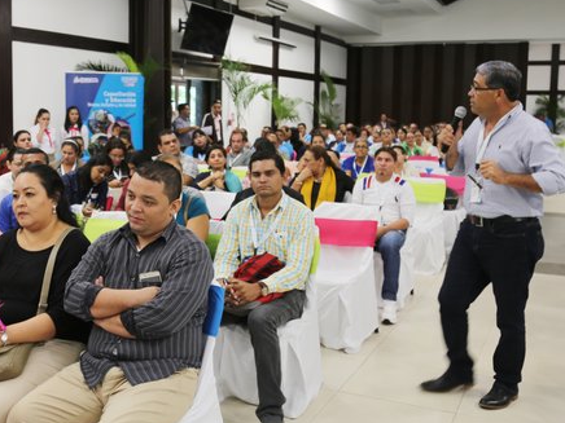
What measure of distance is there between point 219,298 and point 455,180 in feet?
21.5

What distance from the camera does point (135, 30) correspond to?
428 inches

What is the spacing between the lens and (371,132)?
42.8ft

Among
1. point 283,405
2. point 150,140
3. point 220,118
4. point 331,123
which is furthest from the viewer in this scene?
point 331,123

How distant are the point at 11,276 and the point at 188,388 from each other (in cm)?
80

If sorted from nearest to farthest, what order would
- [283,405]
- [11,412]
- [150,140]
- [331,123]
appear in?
[11,412], [283,405], [150,140], [331,123]

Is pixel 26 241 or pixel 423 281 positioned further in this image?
pixel 423 281

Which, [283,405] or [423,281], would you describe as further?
[423,281]

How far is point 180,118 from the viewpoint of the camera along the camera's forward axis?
11595mm

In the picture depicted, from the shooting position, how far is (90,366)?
2.38 meters

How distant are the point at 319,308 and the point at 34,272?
234 centimetres

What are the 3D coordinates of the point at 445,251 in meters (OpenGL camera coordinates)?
(1.66, -0.41, -7.61)

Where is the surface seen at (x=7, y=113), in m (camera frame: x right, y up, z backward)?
(-3.49, 1.25, -8.62)

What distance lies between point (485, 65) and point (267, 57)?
42.3ft

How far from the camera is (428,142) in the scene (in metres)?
13.9

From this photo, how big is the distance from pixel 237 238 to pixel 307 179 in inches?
78.5

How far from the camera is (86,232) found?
3.60m

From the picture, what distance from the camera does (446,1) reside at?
20.4m

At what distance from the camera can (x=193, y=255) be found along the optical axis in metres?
2.44

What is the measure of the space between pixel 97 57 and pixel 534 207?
26.7 feet

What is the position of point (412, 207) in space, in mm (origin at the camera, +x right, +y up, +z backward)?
(988, 31, -5611)

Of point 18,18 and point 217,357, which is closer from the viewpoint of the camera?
point 217,357

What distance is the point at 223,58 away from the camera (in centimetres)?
1367
